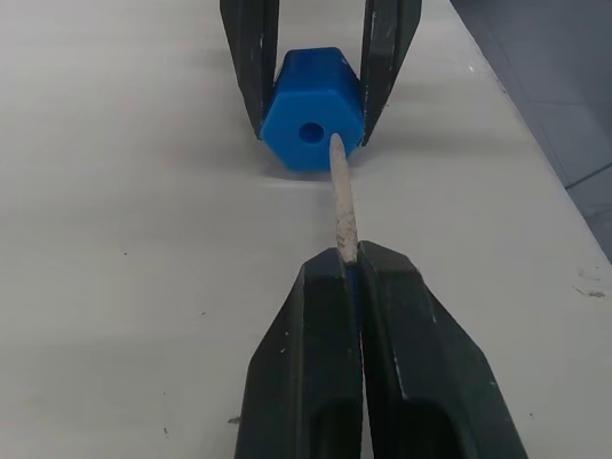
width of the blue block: 1 inch
